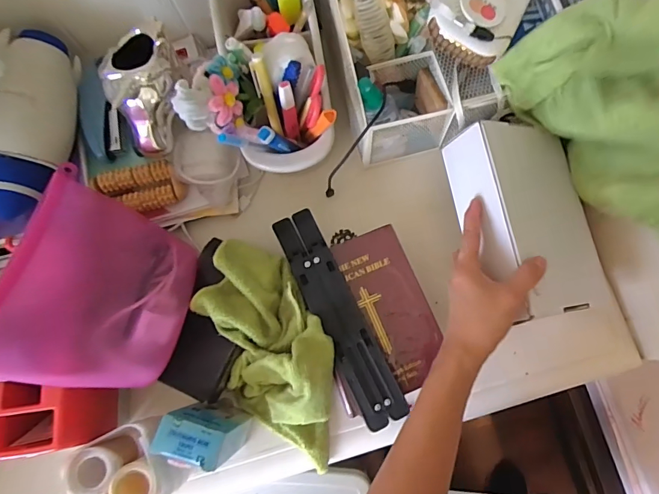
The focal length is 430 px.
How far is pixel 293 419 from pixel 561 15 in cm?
46.8

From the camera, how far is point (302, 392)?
1.356ft

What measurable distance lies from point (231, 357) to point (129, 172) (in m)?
0.235

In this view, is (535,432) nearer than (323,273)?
No

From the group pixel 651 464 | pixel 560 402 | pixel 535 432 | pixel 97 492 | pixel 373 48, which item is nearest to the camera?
pixel 97 492

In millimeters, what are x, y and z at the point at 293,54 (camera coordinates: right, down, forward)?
(-34, -191, 429)

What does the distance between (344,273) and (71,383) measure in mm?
266

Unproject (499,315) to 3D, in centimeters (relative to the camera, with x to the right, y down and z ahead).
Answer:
(14.7, 5.9, 35.6)

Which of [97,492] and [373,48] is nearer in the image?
[97,492]

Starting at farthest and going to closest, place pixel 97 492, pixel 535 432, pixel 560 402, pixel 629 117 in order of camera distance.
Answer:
pixel 535 432
pixel 560 402
pixel 97 492
pixel 629 117

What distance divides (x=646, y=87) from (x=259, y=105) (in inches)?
14.12

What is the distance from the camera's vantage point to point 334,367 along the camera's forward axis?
0.427 metres

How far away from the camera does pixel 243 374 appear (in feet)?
1.439

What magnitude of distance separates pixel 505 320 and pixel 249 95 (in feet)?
1.081

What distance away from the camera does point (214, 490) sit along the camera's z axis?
0.487m

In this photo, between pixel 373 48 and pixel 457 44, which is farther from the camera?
pixel 373 48

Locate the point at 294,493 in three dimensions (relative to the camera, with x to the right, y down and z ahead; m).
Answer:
(-0.072, 0.530, 0.927)

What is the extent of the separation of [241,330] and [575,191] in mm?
382

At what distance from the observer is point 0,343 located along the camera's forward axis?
358 mm

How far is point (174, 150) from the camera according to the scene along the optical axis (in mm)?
485

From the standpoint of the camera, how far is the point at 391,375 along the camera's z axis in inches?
16.64

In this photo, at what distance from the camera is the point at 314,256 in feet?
1.484

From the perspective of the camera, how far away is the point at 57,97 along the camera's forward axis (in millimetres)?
477
